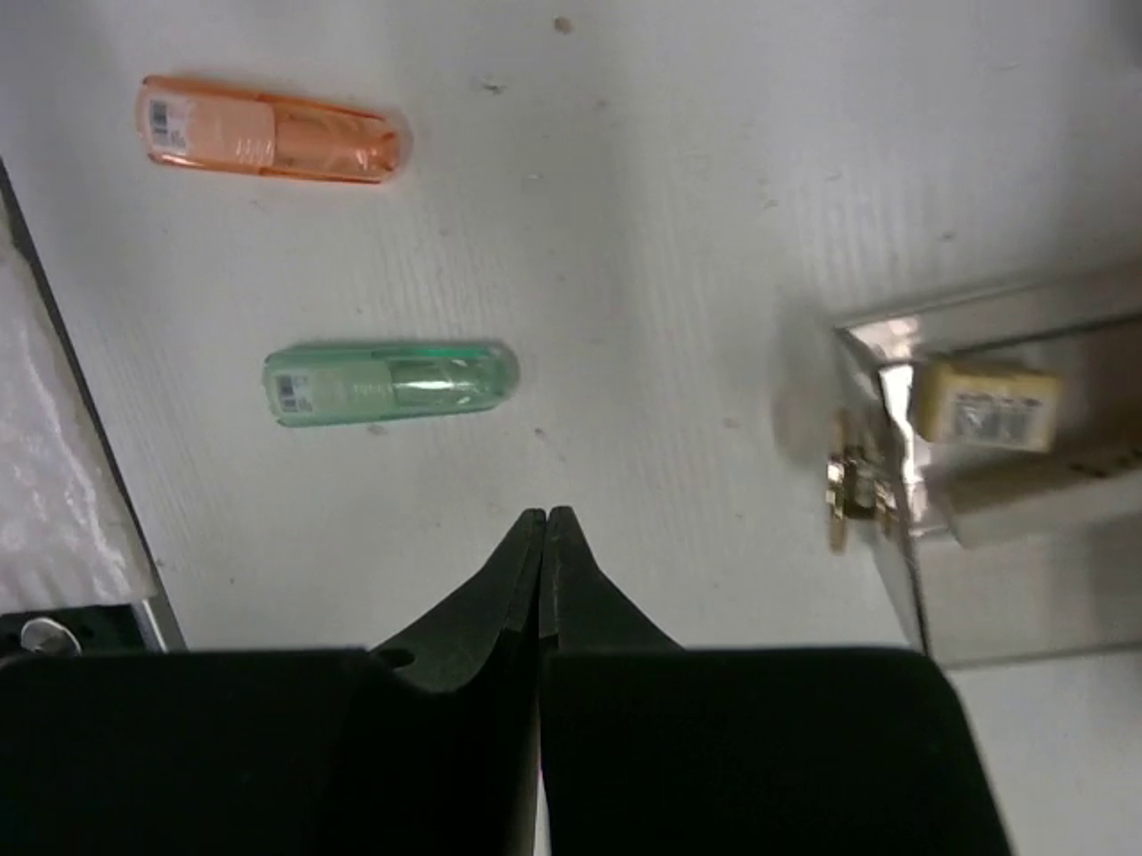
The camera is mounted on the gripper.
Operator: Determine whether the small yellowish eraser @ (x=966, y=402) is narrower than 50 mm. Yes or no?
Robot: yes
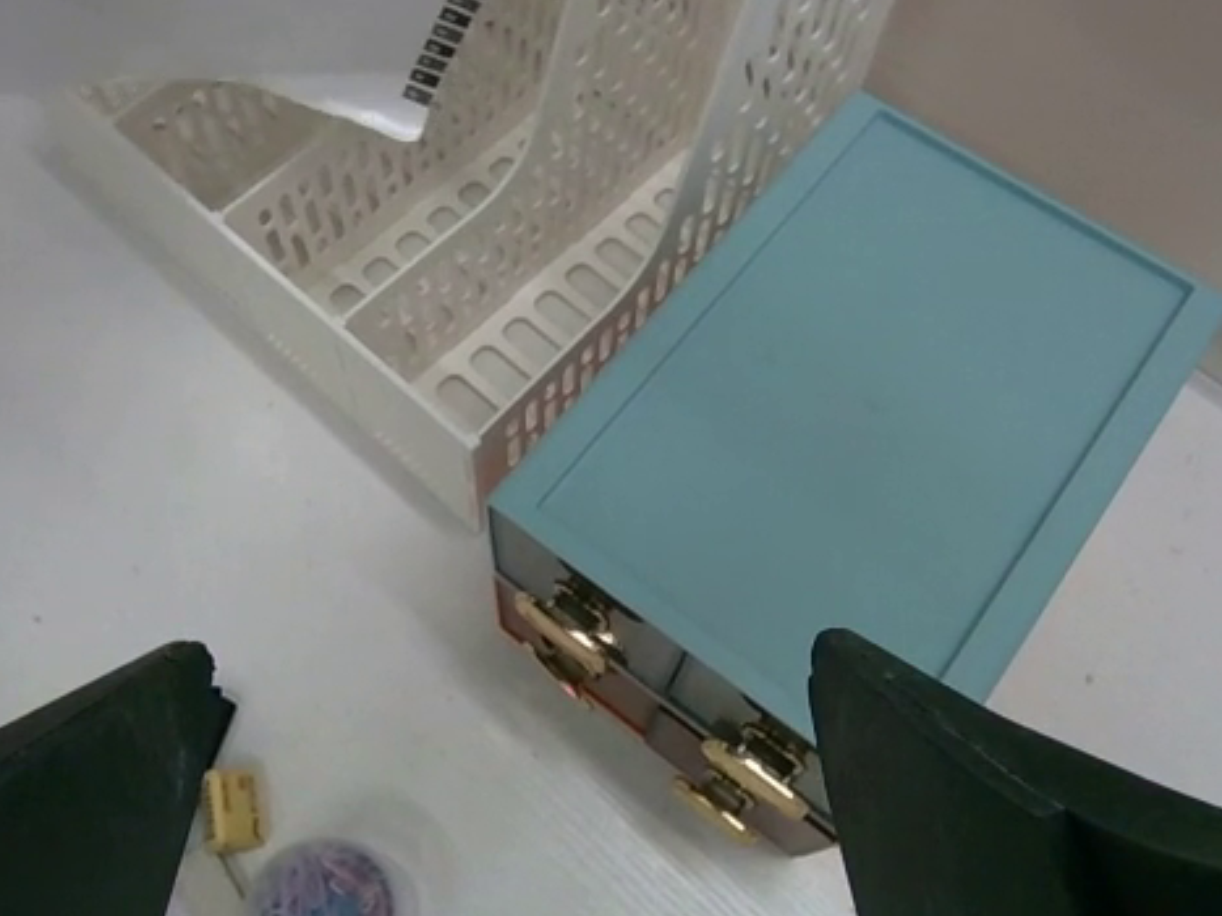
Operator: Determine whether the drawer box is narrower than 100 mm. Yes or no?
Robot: no
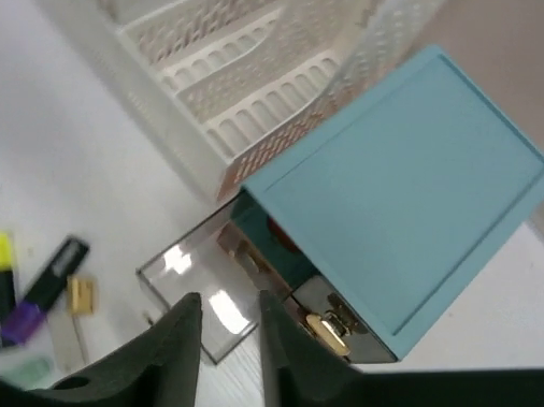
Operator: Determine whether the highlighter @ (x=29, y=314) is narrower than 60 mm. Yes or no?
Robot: yes
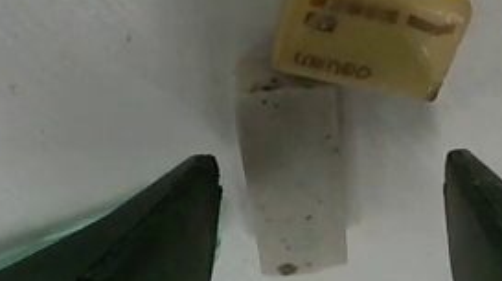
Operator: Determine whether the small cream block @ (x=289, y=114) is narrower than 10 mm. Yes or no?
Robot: no
